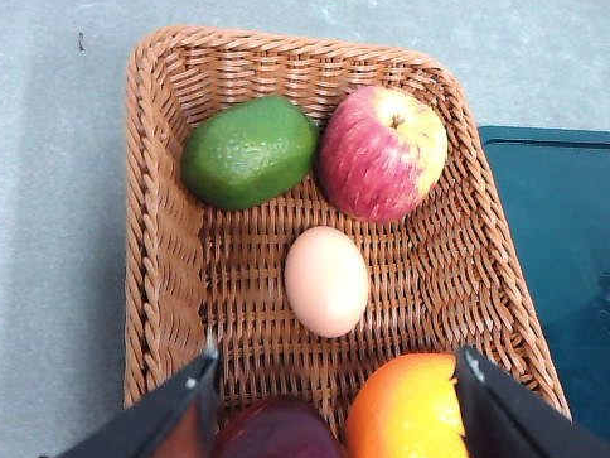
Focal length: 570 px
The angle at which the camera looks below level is 59 degrees.
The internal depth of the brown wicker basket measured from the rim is 5.3 centimeters.
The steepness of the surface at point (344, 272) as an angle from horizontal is 4 degrees.
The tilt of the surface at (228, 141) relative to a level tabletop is 22 degrees.
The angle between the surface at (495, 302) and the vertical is 33 degrees.
